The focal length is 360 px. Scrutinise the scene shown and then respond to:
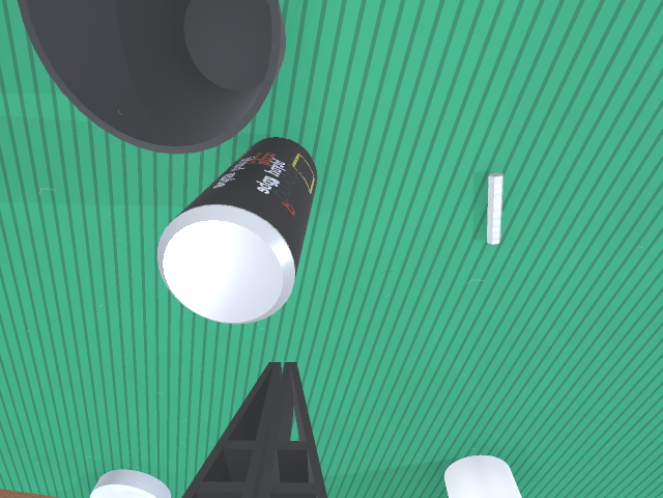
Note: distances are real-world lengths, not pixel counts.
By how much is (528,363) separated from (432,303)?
0.380 feet

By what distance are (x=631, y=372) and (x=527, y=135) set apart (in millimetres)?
256

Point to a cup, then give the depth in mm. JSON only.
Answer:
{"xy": [161, 64], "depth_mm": 188}

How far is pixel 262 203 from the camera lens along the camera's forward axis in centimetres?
13.7

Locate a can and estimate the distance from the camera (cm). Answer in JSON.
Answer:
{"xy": [242, 236], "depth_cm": 12.6}

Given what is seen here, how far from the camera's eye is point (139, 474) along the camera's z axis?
42.6 centimetres

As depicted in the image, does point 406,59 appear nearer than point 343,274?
Yes

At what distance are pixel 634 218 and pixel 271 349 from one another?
305mm

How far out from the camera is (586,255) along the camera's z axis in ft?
0.90

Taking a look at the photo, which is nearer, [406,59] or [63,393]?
[406,59]

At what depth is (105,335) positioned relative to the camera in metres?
0.33

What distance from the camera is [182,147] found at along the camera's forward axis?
0.14m

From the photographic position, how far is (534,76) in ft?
0.72

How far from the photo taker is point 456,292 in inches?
11.58

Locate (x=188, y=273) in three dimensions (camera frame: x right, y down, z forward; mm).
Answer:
(-54, 9, 134)

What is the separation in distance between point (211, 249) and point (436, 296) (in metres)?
0.22

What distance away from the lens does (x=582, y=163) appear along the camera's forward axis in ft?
0.80

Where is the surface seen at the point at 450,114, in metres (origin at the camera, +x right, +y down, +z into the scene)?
(0.076, -0.086, 0.231)
